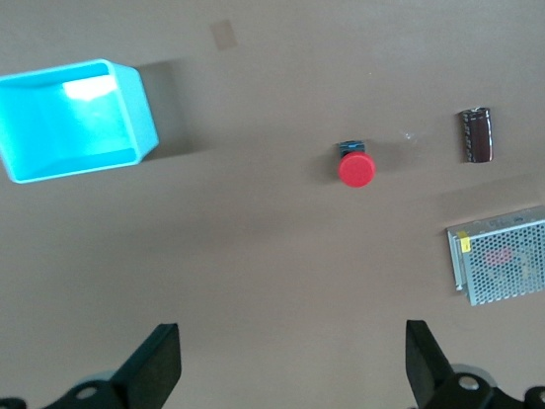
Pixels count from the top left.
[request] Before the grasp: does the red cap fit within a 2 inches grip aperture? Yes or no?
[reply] yes
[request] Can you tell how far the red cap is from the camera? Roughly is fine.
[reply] approx. 16 inches
